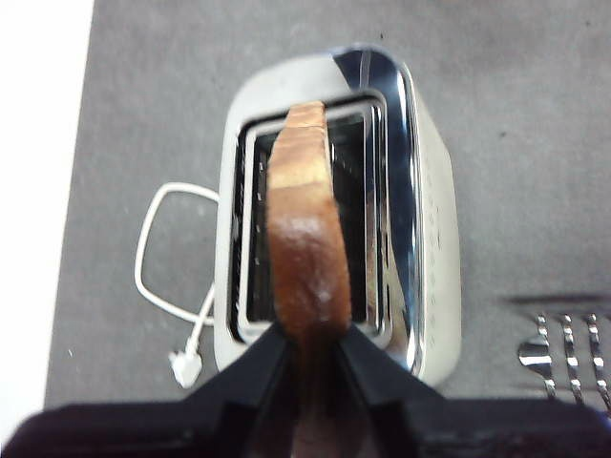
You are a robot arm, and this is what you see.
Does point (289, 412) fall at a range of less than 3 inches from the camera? No
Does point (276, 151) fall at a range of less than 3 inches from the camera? No
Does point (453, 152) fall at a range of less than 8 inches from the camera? No
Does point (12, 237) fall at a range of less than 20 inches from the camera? No
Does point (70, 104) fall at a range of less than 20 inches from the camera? No
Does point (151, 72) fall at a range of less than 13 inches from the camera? No
